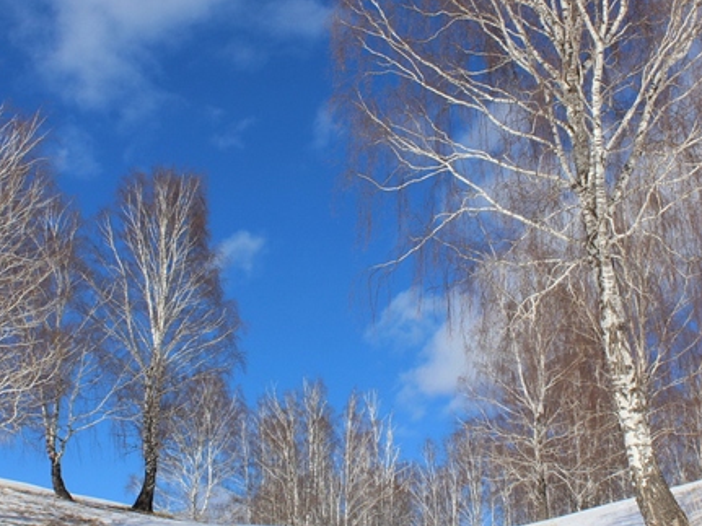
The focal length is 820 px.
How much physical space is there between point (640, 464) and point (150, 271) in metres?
17.8

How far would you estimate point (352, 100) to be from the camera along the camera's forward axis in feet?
29.1

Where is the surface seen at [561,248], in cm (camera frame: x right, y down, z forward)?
(216, -16, 848)

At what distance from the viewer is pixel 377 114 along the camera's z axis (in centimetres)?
859

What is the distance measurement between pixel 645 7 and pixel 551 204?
8.07ft

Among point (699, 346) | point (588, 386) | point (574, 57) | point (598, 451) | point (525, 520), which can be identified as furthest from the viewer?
point (525, 520)

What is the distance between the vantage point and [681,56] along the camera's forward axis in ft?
26.0

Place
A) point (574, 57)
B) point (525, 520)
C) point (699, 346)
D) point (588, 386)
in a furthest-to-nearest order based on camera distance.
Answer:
point (525, 520) → point (588, 386) → point (699, 346) → point (574, 57)

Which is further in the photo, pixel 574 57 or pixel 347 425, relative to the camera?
pixel 347 425

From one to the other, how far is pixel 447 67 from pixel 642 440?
415cm

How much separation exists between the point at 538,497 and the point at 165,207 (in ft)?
47.3

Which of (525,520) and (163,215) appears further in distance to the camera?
(525,520)

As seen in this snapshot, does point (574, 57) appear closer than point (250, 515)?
Yes

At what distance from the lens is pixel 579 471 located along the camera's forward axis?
23.3 metres

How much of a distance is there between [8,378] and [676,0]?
1240 centimetres

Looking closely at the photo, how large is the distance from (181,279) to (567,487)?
13.9 m

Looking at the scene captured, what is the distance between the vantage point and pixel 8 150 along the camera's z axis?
1545cm

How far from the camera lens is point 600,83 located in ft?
25.3

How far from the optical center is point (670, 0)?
846cm

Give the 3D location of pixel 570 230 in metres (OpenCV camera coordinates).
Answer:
(2.27, -0.34, 8.48)

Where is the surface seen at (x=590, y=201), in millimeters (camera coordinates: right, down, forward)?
(2202, -574, 7552)

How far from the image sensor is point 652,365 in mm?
14571

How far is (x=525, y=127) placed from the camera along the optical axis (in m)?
8.89
